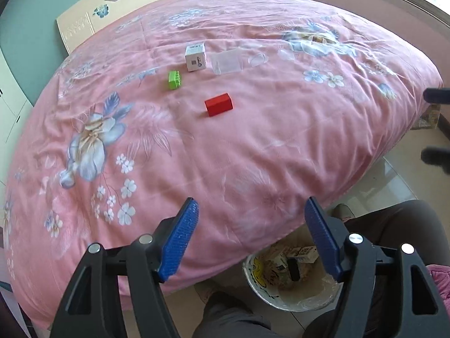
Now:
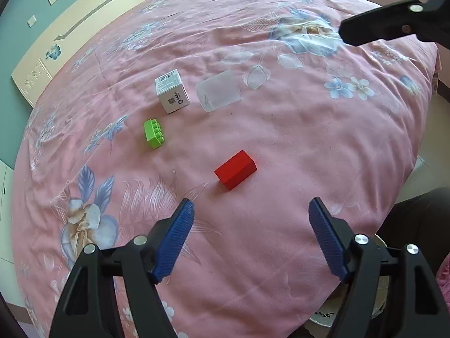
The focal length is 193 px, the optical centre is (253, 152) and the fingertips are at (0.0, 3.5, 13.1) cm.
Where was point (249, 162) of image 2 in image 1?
[228, 100]
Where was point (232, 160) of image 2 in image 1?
[218, 97]
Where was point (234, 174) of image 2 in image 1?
[215, 104]
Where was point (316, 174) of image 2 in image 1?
[271, 118]
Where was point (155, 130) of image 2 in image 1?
[176, 76]
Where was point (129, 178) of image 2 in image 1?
[146, 104]
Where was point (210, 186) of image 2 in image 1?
[199, 112]
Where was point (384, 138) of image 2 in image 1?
[338, 113]
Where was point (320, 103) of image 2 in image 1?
[293, 81]
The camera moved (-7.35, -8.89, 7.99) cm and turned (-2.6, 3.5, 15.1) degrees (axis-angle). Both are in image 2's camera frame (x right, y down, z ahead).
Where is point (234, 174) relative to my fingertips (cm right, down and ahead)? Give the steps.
In image 1: (215, 104)
Lens distortion: small
With the camera's turn undone = (215, 104) rotated by (2.6, -3.5, -15.1) degrees = (189, 107)
Disparity in y = 107 - 174 = -67 px
Pixels from centre = 107 - 152 = -45 px
Depth = (focal length * move down - pixels from centre * move ahead) / disparity = (193 * (-8.89) - (-45) * 7.99) / (-67) = (-1715.77 - (-359.55)) / (-67) = -1356.22 / (-67) = 20.2 cm
Right of the camera = (x - centre x) * depth / focal length = (234 - 253) * 20.2 / 193 = -2.0 cm
Down from the camera = (y - centre y) * depth / focal length = (174 - 152) * 20.2 / 193 = 2.3 cm
From the fingertips = (right, down, depth) - fingertips = (-2.0, 2.3, 20.2) - (0.0, 3.5, 13.1) = (-2.0, -1.2, 7.1) cm
Is that point where the fingertips would close? no
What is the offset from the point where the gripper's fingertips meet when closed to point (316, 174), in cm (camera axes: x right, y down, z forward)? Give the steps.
In image 1: (271, 118)
Lens distortion: small
With the camera's turn undone = (271, 118) rotated by (2.6, -3.5, -15.1) degrees = (249, 107)
Disparity in x = 249 - 316 = -67 px
Pixels from centre = 249 - 253 = -4 px
Depth = (focal length * move right - pixels from centre * move ahead) / disparity = (193 * (-7.35) - (-4) * 7.99) / (-67) = (-1418.55 - (-31.96)) / (-67) = -1386.59 / (-67) = 20.7 cm
Right of the camera: about 7.1 cm
Down from the camera: about 2.5 cm
From the fingertips = (right, down, depth) - fingertips = (7.1, 2.5, 20.7) - (0.0, 3.5, 13.1) = (7.1, -1.0, 7.6) cm
Is that point where the fingertips would close? no
